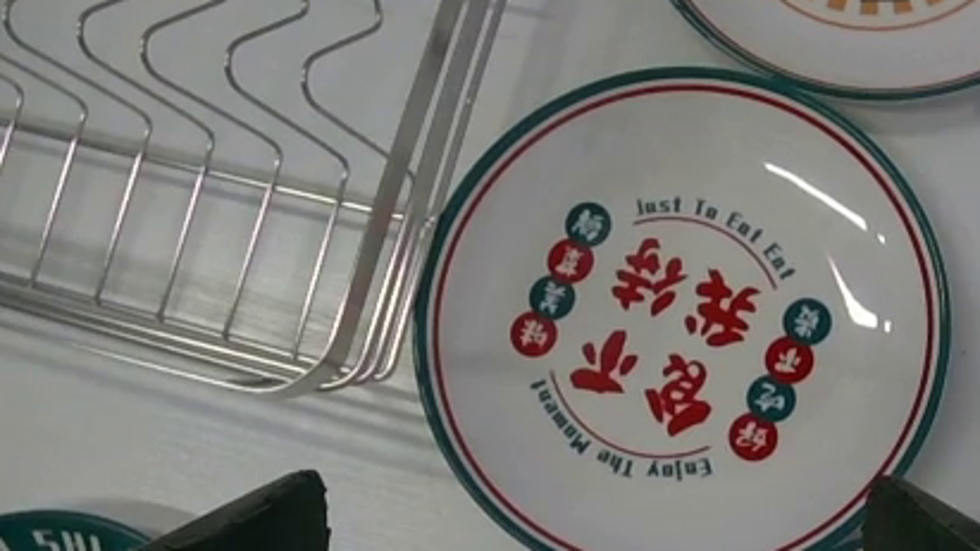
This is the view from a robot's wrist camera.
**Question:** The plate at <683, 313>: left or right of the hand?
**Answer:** Right.

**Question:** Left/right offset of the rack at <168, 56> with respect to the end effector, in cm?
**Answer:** 20.0 cm to the left.

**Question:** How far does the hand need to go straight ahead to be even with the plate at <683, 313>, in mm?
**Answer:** Roughly 175 mm.

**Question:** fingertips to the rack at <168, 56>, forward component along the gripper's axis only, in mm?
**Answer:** Roughly 293 mm.

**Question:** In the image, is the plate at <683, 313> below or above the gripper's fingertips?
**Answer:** Above.

